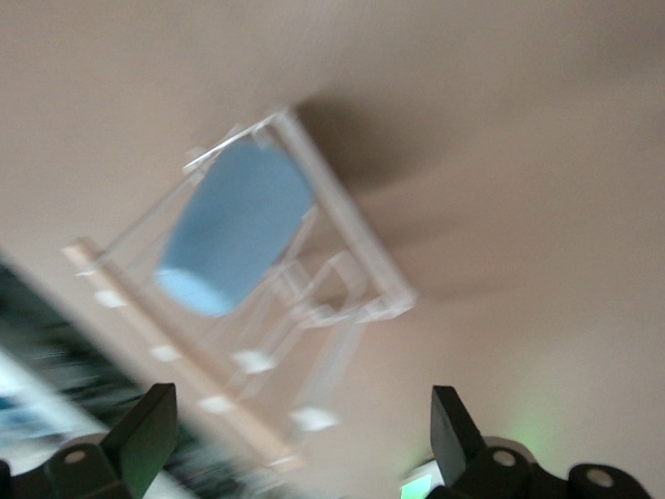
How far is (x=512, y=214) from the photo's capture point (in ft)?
1.084

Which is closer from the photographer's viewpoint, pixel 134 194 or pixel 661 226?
pixel 661 226

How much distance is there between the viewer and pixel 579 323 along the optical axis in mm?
373

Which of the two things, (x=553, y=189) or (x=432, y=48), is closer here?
(x=432, y=48)

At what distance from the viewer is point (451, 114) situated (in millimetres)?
299

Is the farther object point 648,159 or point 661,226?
point 661,226

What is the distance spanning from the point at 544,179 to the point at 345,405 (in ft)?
1.516

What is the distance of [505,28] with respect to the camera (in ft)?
0.830

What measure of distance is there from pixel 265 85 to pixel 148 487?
296 millimetres

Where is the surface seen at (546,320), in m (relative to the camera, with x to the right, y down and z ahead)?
(0.191, 0.063, 0.385)

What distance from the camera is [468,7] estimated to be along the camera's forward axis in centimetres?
25.3

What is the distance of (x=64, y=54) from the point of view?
0.408 meters

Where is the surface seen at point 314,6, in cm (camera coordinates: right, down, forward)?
(-1.2, -16.4, 28.8)

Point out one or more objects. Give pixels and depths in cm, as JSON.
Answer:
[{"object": "cup", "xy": [238, 227], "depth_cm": 26.6}]

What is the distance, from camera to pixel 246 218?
0.272 metres

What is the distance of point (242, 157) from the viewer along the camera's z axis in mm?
303

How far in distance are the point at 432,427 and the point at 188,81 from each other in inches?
13.46

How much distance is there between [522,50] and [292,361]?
1.607 feet
